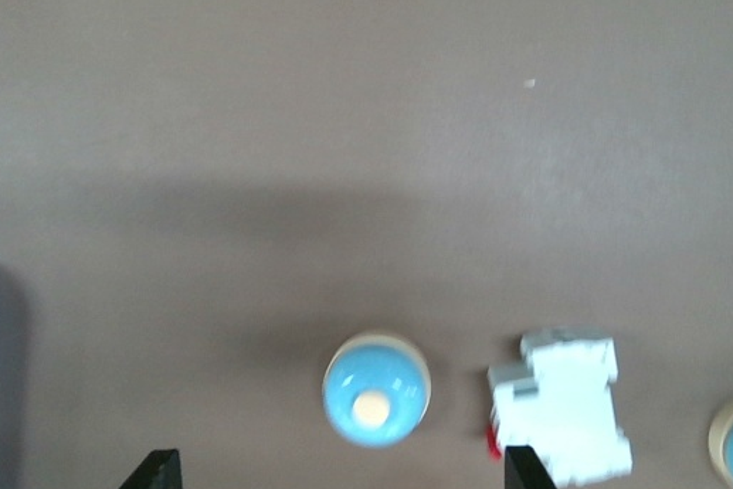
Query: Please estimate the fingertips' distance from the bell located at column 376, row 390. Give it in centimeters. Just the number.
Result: 13.6
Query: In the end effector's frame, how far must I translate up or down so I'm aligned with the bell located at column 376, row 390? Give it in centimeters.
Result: down 2.8
